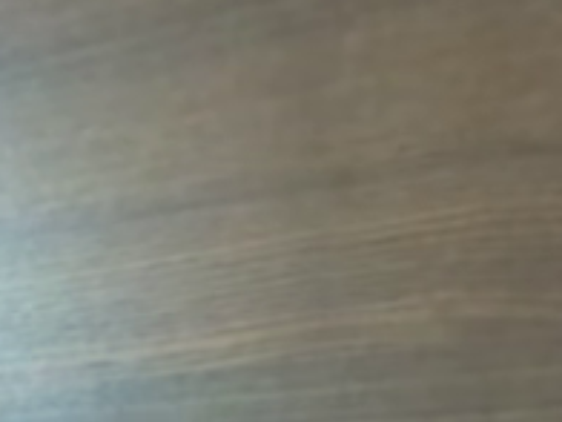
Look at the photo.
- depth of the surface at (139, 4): 12 in.
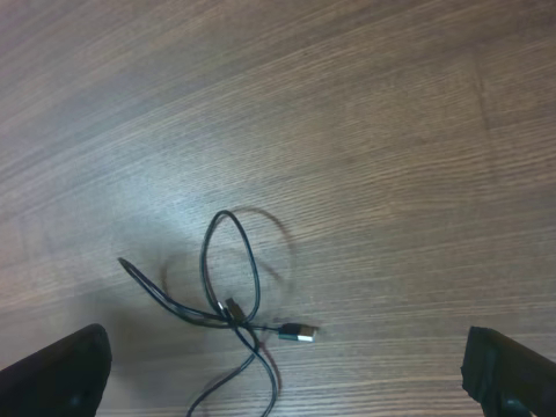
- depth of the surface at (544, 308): 9 in.
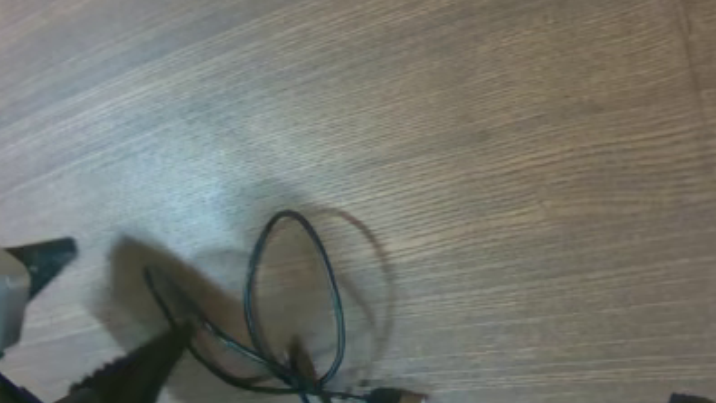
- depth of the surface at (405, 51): 12 in.
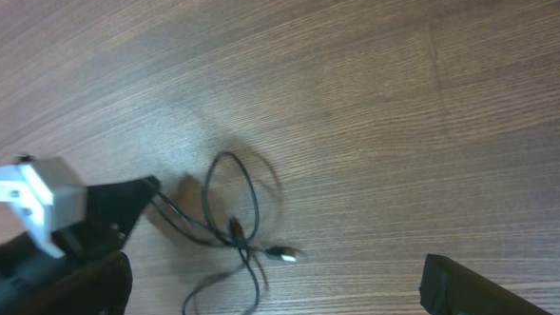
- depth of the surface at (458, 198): 10 in.
